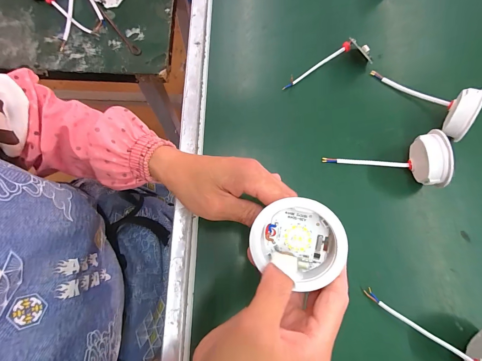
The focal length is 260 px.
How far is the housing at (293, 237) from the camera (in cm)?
21.5
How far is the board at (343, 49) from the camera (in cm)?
39.1
